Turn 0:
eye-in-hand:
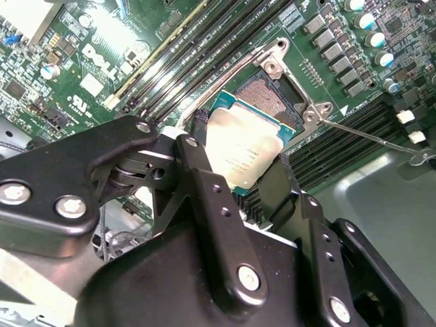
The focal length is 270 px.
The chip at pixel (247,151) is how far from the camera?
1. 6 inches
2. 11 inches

1

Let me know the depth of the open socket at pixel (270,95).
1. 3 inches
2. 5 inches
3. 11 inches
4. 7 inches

4

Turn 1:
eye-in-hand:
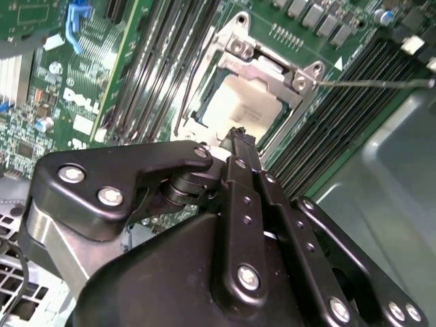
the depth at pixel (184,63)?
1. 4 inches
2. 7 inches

2

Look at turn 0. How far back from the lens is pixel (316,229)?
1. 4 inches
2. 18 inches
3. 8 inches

1

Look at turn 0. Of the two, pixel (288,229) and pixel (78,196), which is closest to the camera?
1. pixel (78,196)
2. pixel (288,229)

1

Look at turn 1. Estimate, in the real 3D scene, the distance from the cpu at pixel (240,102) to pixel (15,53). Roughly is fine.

5 inches

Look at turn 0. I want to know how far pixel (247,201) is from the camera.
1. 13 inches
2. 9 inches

2

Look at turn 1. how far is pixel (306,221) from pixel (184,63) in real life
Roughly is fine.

5 inches

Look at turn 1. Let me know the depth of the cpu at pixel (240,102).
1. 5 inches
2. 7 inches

2

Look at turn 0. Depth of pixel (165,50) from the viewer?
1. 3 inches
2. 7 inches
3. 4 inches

2

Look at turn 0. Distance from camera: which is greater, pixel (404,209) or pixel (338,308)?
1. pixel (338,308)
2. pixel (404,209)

2

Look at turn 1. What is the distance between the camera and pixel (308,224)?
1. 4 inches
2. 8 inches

1

